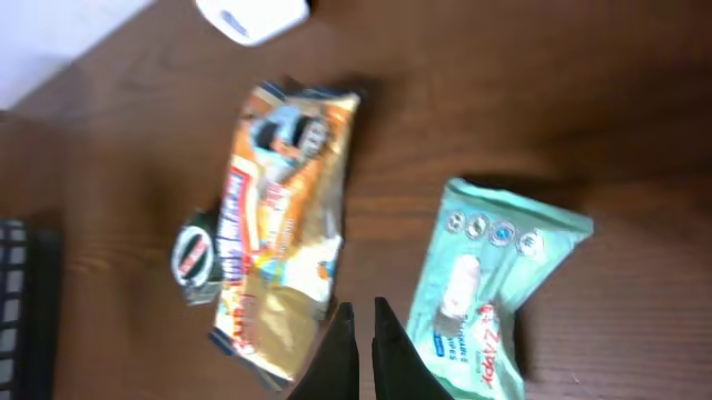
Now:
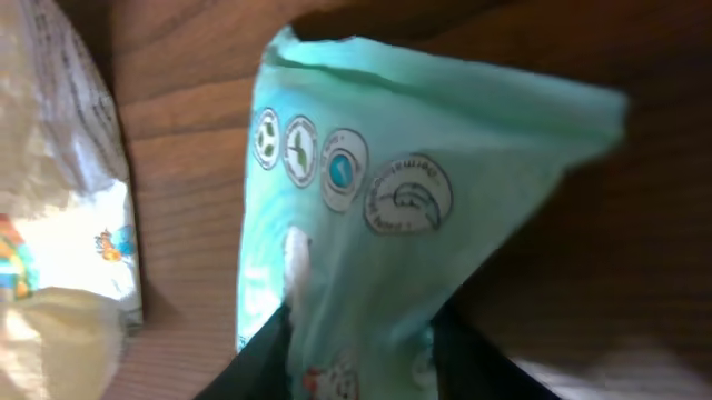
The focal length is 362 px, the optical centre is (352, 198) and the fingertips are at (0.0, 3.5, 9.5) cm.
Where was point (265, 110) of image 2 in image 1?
[456, 210]
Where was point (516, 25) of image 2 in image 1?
[563, 197]
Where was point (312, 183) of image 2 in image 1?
[482, 237]
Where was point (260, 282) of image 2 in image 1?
[439, 282]
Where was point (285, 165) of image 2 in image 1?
[465, 231]
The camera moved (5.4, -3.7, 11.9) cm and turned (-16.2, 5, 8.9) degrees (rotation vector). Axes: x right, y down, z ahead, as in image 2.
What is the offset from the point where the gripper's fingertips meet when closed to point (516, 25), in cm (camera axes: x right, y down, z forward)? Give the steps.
Same point in image 1: (563, 197)
Lens distortion: small
Corrected for the turn = (563, 197) rotated by (16.2, -5, -8.9) degrees = (522, 63)
Shift in y = 63 - 25 = 38 px
Pixels from centre = 63 - 198 = -135 px
Depth = (focal length * move down - pixels from centre * move ahead) / shift = (362 * (-3.7) - (-135) * 11.9) / 38 = (-1339.4 - (-1606.5)) / 38 = 267.1 / 38 = 7.0 cm
Right of the camera = (x - centre x) * depth / focal length = (516 - 352) * 7.0 / 362 = 3.2 cm
Down from the camera = (y - centre y) * depth / focal length = (25 - 198) * 7.0 / 362 = -3.3 cm
Offset = (right, down, depth) - fingertips = (3.2, -3.3, 7.0) - (0.0, 3.5, 9.5) = (3.2, -6.8, -2.5) cm
Between the fingers? no
